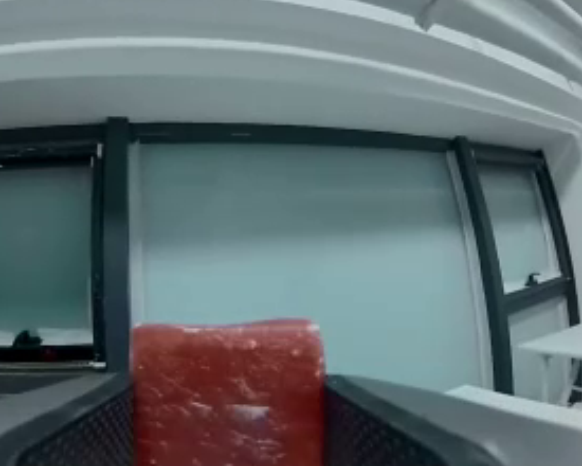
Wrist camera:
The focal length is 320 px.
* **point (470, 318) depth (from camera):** 152.8 centimetres
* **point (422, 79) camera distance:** 124.5 centimetres
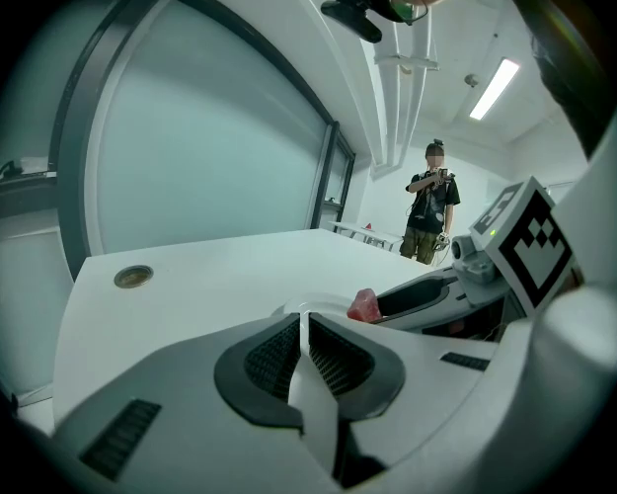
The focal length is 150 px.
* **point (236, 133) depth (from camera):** 60.6 centimetres
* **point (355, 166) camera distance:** 206.1 centimetres
